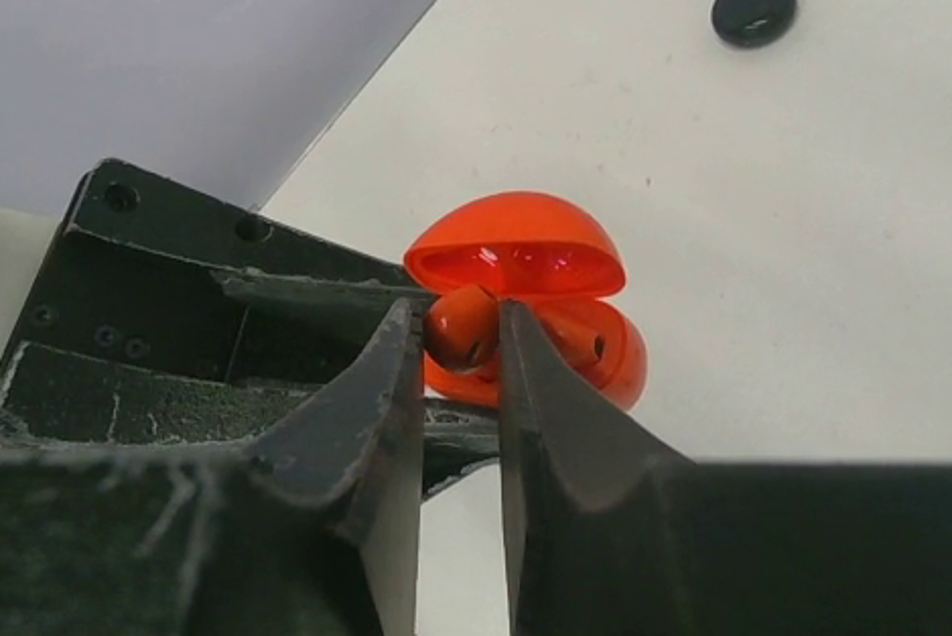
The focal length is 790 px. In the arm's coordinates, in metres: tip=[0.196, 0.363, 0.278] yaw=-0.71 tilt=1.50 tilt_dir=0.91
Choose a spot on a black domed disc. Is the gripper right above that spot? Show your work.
Black domed disc: pixel (756, 7)
Where the gripper would land: (792, 568)
Error right in the image ≈ 0.050 m, after correcting for the viewing angle (in raw pixels, the point is left of the landing spot)
Error up in the image ≈ 0.300 m
Image right, in the arm's axes = (cos(yaw), sin(yaw)) = (cos(-0.71), sin(-0.71)) = (0.758, -0.652)
Image up, in the arm's axes = (-sin(yaw), cos(yaw)) = (0.652, 0.758)
Move = error right * image right + error up * image up = 0.050 * (0.758, -0.652) + 0.300 * (0.652, 0.758) = (0.233, 0.195) m
New position = tip + move = (0.196, 0.363) + (0.233, 0.195) = (0.429, 0.558) m
Distance to move = sqrt(0.233^2 + 0.195^2) = 0.304 m
Lined up (within 0.02 m)? 0.304 >= 0.02, so no
